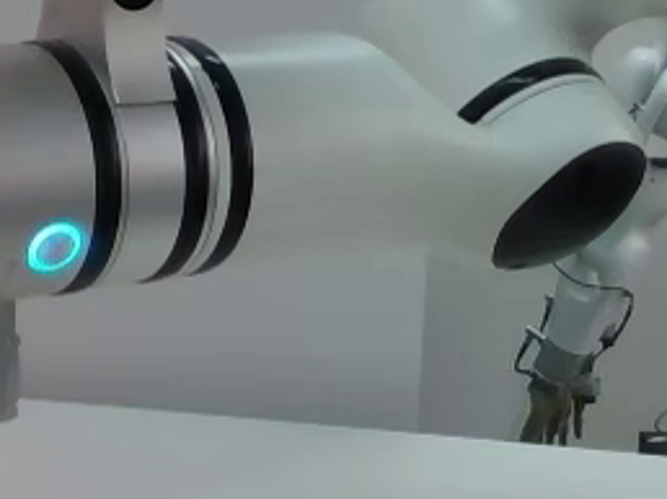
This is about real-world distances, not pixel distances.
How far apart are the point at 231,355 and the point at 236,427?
0.071m

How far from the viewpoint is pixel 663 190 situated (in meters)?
1.895

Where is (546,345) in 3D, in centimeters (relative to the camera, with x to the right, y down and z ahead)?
(27.1, 12.2, 200.5)

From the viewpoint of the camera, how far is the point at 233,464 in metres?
0.704

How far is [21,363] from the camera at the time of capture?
0.826 meters

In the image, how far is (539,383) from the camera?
2.024 metres

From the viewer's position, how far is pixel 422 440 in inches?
29.59

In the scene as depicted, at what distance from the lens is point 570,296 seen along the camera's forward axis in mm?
1980

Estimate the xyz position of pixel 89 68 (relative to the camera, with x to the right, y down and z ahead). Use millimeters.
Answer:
(-62, -46, 401)

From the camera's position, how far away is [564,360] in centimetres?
199.2

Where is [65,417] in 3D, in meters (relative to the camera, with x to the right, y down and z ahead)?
(-0.129, 0.081, 0.760)

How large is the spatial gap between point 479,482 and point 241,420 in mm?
133

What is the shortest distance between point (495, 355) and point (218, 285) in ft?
6.383

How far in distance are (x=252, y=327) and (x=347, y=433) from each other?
0.291 feet

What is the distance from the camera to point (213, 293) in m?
0.813

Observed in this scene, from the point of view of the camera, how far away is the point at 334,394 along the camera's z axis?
0.819 metres
